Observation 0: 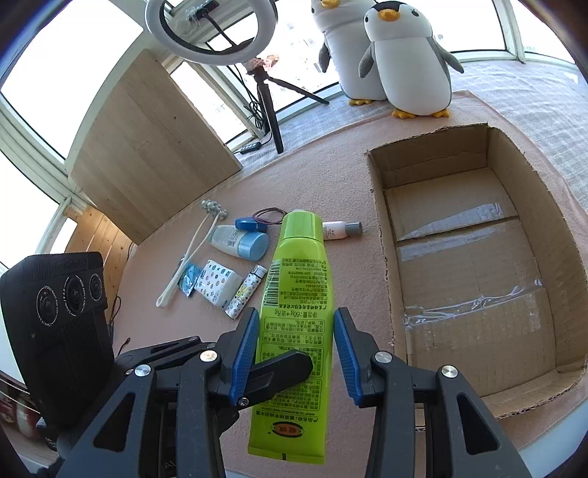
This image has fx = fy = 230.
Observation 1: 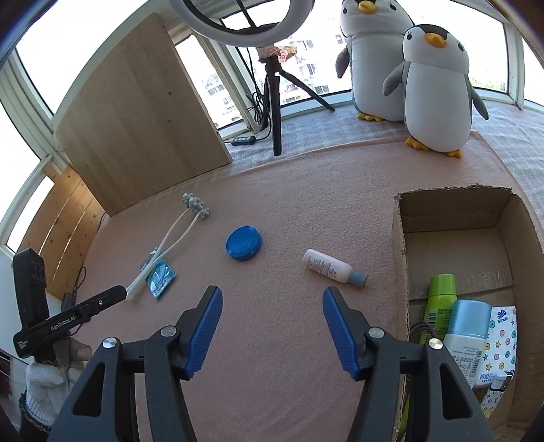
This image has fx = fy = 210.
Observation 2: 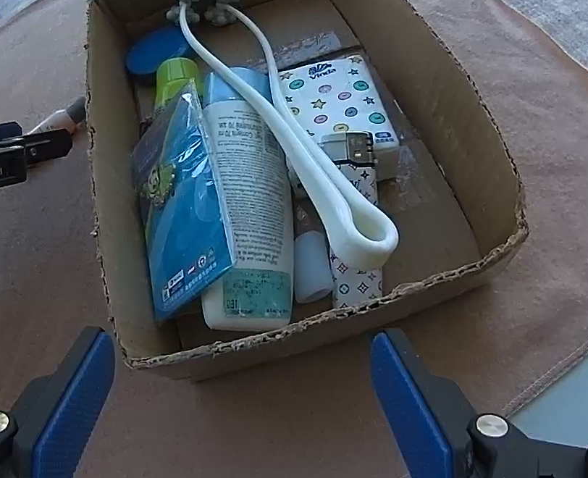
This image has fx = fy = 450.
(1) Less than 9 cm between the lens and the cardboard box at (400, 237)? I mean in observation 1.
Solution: no
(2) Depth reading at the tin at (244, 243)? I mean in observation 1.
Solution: About 28.2 cm.
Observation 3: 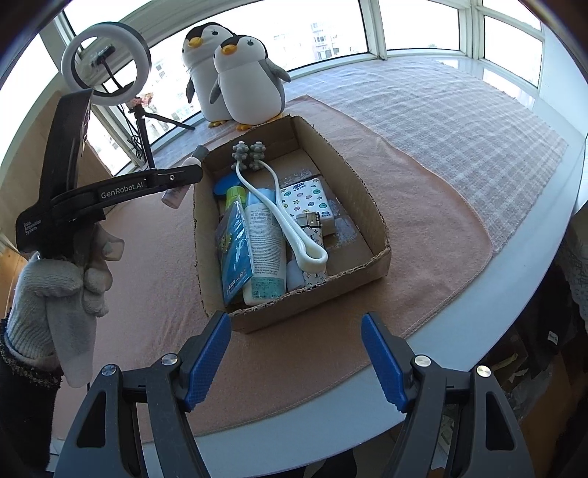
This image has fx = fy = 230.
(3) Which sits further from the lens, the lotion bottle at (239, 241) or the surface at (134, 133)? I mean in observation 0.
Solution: I'd go with the surface at (134, 133).
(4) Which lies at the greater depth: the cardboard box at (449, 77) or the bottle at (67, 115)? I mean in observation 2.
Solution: Probably the bottle.
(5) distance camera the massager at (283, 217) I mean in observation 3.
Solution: Its depth is about 22.2 cm.
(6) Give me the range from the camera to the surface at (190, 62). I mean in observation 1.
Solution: Close to 37.8 cm.
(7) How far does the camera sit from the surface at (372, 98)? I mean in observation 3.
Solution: Close to 39.9 cm.
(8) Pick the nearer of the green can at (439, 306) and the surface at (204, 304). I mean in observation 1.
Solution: Should be the surface at (204, 304).
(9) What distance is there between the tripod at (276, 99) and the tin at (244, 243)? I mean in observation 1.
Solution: About 27.5 cm apart.
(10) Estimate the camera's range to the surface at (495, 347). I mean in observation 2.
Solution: The surface at (495, 347) sits about 19.6 cm away.
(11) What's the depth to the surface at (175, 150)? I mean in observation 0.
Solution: 46.0 cm or so.
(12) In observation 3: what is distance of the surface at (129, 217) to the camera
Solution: Close to 41.6 cm.
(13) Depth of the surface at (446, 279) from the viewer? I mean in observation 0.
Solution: Approximately 17.8 cm.
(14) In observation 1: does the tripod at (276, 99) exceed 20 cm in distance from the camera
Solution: yes
